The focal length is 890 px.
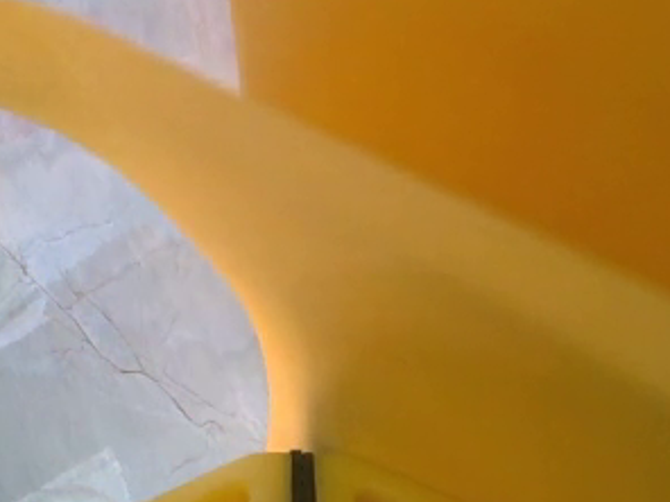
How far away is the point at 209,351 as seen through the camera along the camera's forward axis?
11.1 centimetres

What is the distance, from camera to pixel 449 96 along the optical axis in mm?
62

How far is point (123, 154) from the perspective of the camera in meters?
0.10

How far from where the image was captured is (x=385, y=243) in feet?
0.25

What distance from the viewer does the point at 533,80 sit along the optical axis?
0.185ft

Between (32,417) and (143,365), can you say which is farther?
(32,417)

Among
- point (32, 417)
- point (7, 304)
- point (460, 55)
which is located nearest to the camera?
point (460, 55)

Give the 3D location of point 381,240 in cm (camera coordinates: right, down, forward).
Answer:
(0.4, -0.1, 7.6)

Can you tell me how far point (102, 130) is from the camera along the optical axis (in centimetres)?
10.1

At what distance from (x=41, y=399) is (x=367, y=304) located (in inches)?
4.92

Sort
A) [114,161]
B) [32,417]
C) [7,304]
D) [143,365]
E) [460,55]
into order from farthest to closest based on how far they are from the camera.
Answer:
[32,417] → [7,304] → [143,365] → [114,161] → [460,55]

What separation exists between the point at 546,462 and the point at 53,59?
7.0 centimetres

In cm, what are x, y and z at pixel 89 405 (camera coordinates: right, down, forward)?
(-4.4, 2.7, 16.0)

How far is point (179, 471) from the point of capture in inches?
5.39

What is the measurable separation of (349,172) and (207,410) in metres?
0.06

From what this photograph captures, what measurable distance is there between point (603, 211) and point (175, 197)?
0.173 ft

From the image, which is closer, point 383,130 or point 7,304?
point 383,130

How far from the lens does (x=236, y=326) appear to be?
102 millimetres

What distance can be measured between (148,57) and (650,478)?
0.06m

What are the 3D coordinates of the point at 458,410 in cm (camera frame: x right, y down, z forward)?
(1.0, 1.3, 7.8)

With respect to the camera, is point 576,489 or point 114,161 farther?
point 114,161

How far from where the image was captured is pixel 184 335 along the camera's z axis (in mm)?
114

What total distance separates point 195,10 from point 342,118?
0.066 ft
